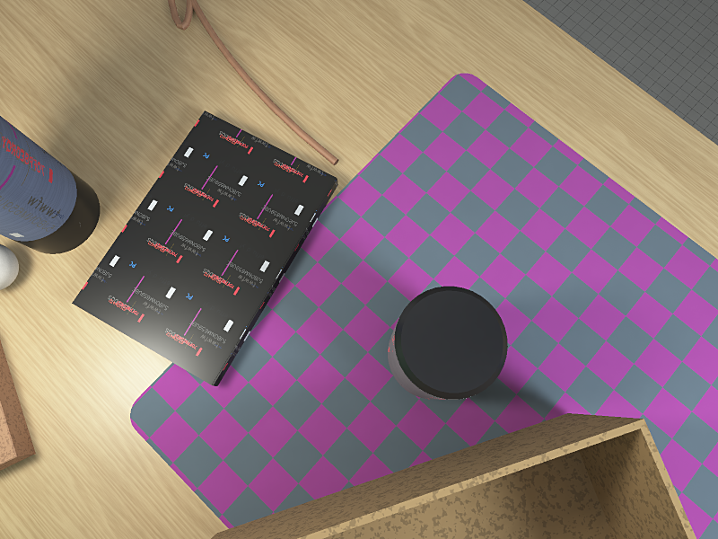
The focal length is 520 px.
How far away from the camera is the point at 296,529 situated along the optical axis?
1.060 feet

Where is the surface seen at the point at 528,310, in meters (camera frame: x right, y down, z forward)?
(0.147, 0.036, 0.449)

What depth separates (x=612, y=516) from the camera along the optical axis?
0.39 metres

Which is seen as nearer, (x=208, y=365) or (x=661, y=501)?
(x=661, y=501)

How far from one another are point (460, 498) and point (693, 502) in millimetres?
185

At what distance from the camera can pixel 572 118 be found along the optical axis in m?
0.49

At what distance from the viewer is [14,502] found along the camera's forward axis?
1.365 feet

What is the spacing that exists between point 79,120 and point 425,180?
338mm

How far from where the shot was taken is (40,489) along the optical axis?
0.42 meters

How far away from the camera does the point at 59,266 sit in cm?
46.3

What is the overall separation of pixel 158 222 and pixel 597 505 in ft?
1.42

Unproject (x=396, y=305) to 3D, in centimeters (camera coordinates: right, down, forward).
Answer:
(3.3, 3.2, 45.1)

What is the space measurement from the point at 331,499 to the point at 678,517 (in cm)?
22.5

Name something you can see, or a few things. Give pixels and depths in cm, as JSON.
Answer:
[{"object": "can", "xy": [448, 344], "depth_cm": 33.3}, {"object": "book", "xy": [207, 247], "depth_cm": 45.0}]

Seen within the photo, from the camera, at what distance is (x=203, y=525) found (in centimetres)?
41.1

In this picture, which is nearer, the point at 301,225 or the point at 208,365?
the point at 208,365

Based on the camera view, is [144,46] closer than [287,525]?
No

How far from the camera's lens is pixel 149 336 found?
432 mm
